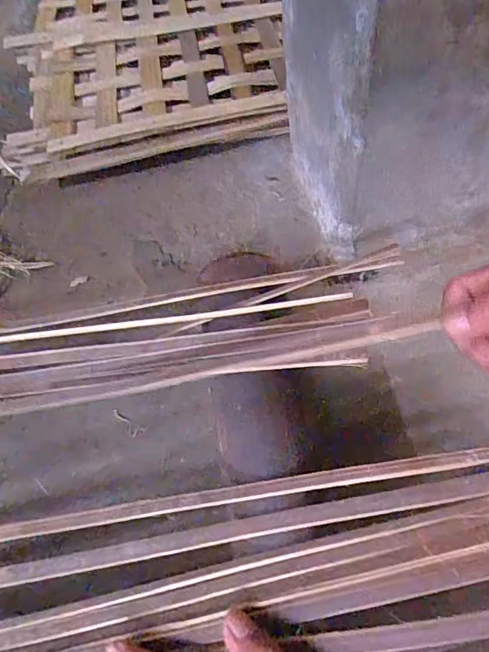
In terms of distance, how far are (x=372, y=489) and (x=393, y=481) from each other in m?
0.01

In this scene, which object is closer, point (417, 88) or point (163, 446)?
point (417, 88)

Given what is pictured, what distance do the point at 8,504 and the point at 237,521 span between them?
0.21m

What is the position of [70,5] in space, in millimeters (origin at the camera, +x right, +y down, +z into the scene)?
(-281, -521, 762)

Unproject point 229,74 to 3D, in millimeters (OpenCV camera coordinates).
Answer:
(-18, -316, 584)

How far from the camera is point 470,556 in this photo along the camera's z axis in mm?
264

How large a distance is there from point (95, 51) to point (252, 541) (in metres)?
0.63

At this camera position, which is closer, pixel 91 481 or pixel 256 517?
pixel 256 517

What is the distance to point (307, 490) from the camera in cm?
30.7

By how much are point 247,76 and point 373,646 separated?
572 millimetres

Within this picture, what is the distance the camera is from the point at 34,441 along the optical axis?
0.43 meters

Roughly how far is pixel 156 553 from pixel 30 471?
166 mm

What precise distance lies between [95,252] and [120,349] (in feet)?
0.61

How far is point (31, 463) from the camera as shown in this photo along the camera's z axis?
426 mm

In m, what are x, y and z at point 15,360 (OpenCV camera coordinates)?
(-0.182, 0.026, 0.394)

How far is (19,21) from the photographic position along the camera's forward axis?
2.491 ft

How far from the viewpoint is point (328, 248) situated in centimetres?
49.4

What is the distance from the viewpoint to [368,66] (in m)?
0.29

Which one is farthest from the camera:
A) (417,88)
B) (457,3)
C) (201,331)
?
(201,331)

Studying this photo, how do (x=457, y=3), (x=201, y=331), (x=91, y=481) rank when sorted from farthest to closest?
(x=91, y=481), (x=201, y=331), (x=457, y=3)

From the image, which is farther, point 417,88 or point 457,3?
point 417,88

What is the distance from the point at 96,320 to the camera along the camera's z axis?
1.306 feet

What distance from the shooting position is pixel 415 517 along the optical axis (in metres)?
0.28
